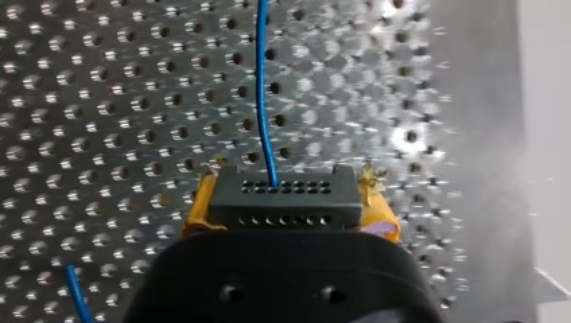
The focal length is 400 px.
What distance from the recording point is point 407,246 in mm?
261

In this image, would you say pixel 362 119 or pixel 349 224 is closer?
pixel 349 224

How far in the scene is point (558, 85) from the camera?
10.33 inches

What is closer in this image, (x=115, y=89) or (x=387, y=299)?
(x=387, y=299)

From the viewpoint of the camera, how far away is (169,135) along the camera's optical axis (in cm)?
24.6

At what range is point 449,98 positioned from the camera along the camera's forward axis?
24.9 centimetres

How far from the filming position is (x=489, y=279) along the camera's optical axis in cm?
26.4

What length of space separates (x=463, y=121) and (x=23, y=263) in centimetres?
28.9

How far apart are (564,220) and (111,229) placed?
301 mm

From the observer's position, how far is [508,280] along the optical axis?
10.40 inches

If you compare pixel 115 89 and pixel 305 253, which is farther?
pixel 115 89

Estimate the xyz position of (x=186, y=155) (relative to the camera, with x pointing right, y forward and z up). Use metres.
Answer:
(-0.060, 0.248, 0.007)

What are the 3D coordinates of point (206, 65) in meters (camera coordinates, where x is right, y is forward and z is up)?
(-0.047, 0.243, 0.061)

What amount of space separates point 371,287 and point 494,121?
0.219m

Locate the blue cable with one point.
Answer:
(260, 93)

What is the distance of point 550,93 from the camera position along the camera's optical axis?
10.34 inches

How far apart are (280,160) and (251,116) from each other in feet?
0.108

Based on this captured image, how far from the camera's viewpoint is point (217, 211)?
11.0 centimetres

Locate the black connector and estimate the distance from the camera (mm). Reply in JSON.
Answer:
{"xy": [283, 197], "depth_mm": 111}
